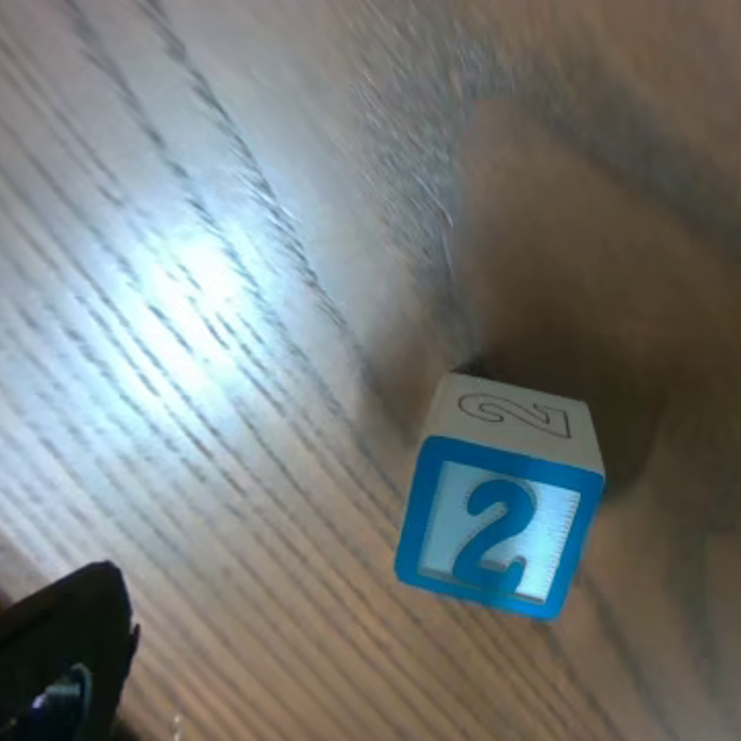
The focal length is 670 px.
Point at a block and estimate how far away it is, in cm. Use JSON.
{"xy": [511, 470], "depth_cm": 10.4}
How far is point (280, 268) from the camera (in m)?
0.130
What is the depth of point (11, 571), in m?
0.161
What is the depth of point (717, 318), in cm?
12.4
